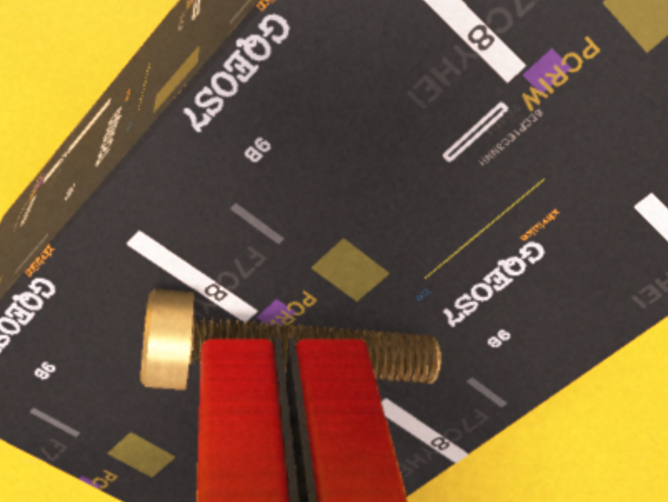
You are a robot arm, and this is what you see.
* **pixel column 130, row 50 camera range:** 16.0 cm
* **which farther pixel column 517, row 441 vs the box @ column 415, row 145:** pixel column 517, row 441
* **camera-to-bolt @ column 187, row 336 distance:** 10.8 cm
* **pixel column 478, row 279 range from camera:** 12.6 cm
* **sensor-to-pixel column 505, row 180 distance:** 11.6 cm
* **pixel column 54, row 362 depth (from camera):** 12.5 cm
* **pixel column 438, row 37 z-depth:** 10.2 cm
